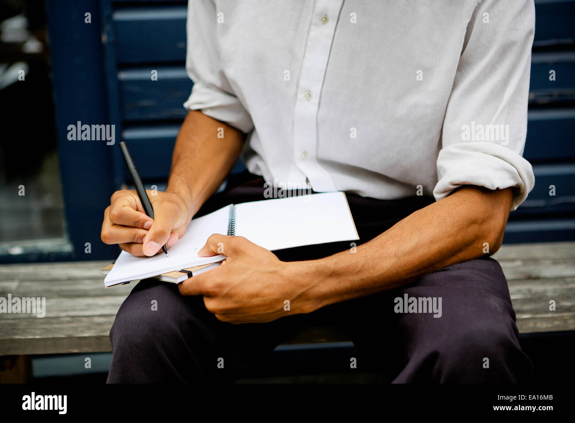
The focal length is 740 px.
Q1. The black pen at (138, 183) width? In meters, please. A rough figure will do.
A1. 0.01 m

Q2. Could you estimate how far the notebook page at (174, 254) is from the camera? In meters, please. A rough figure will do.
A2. 0.89 m

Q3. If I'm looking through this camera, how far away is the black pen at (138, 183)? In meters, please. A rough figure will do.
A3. 0.93 m

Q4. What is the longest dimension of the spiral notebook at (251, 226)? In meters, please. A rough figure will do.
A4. 0.31 m

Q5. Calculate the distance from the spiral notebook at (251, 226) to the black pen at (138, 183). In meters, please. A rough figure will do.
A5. 0.15 m

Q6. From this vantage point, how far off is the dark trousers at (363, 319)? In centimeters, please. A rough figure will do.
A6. 92 cm

